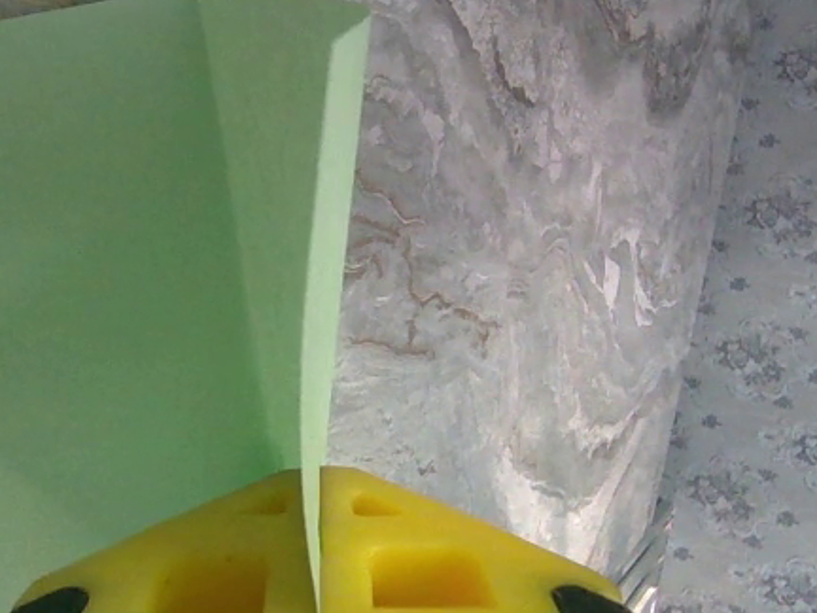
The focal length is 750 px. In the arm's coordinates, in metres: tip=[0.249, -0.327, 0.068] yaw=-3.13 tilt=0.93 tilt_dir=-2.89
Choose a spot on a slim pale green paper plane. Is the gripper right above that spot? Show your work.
Slim pale green paper plane: pixel (16, 267)
Where the gripper would land: (85, 401)
Error right in the picture ≈ -0.009 m
Error up in the picture ≈ 0.026 m
Picture right, in the arm's axes = (cos(yaw), sin(yaw)) = (cos(-3.13), sin(-3.13)) = (-1.000, -0.012)
Picture up, in the arm's axes = (-sin(yaw), cos(yaw)) = (0.012, -1.000)
Move = error right × picture right + error up × picture up = -0.009 × (-1.000, -0.012) + 0.026 × (0.012, -1.000) = (0.009, -0.026) m
Goal = tip + move = (0.249, -0.327) + (0.009, -0.026) = (0.258, -0.353) m
Length of the move = √(0.009² + (-0.026)²) = 0.028 m
Lined up (within 0.02 m)? 0.028 ≥ 0.02, so no
